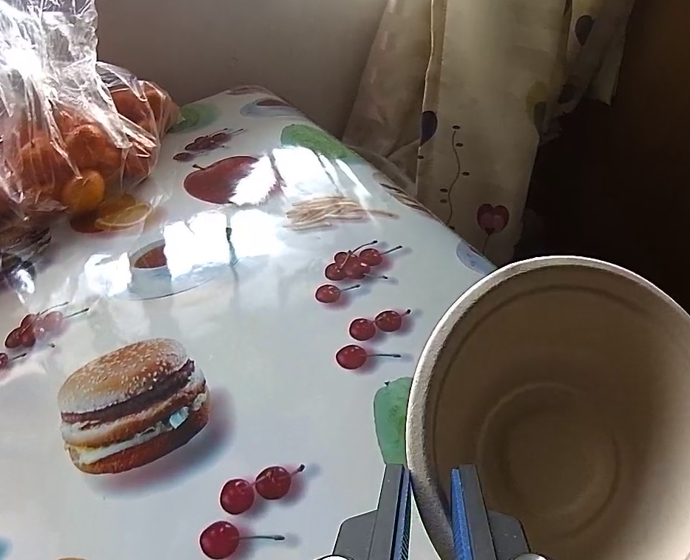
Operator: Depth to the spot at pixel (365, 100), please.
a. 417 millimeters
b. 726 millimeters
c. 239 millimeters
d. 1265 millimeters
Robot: b.
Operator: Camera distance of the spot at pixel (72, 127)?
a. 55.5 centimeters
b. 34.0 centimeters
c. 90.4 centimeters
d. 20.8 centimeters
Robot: b.
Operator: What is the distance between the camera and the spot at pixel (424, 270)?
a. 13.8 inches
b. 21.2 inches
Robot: a.
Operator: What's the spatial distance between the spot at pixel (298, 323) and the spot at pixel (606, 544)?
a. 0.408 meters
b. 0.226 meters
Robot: b.
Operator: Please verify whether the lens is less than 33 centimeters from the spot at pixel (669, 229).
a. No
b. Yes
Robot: a.
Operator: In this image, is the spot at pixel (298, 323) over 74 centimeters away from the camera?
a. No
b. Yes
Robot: a.
